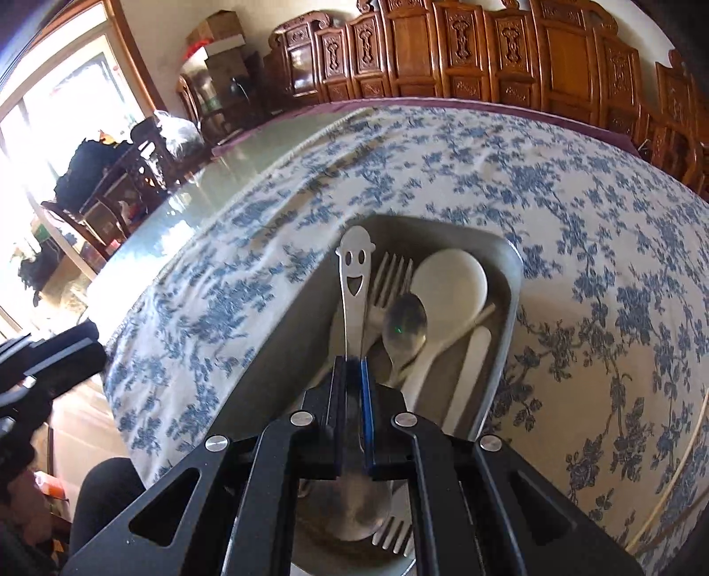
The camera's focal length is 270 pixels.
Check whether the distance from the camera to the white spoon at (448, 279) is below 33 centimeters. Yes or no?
Yes.
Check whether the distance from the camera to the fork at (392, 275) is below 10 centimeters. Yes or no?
No.
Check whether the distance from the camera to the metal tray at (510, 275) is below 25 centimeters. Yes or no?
Yes.
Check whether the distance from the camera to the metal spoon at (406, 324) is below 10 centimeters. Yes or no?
No.
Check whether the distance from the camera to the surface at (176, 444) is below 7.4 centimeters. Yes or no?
No.
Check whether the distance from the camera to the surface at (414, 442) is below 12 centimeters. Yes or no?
Yes.
